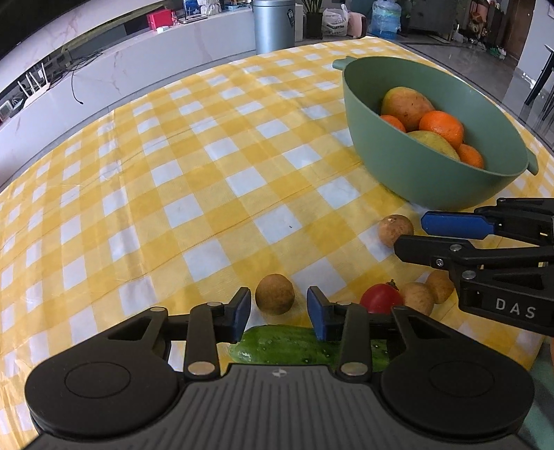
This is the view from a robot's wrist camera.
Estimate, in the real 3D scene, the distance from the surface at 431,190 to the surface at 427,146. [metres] 0.045 m
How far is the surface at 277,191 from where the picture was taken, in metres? 0.223 m
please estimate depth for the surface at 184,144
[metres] 0.264 m
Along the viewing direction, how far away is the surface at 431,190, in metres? 0.170 m
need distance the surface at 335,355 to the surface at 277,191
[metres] 0.144 m
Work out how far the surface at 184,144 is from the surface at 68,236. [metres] 0.161 m
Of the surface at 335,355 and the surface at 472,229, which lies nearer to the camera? the surface at 335,355
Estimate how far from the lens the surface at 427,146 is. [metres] 0.138 m
